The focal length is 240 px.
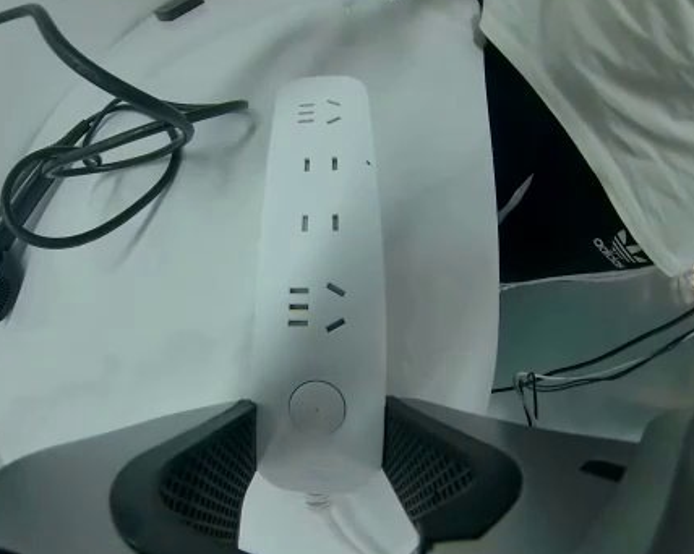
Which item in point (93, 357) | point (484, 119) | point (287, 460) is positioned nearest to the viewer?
point (287, 460)

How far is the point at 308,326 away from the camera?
0.307 feet

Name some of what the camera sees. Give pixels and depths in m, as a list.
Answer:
- white power strip [318, 251]: 0.097 m

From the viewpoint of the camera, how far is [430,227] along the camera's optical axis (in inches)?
5.75

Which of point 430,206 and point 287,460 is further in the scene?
point 430,206

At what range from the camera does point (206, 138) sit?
142 mm

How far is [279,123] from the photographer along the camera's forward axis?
0.104m

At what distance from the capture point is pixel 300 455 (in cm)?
8.4

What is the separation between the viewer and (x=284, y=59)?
158 mm

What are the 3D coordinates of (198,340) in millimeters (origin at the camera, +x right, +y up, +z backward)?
(-85, -38, -124)

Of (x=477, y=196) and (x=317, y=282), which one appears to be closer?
(x=317, y=282)

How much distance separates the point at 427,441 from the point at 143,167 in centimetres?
22.7

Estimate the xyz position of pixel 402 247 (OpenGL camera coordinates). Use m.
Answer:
(0.033, 0.018, -0.143)

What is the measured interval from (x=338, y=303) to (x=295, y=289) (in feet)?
0.058

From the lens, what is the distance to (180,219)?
0.435 feet

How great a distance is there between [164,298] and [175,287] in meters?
0.011

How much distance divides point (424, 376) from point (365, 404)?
5.8cm

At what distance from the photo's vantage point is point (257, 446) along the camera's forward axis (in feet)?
0.278
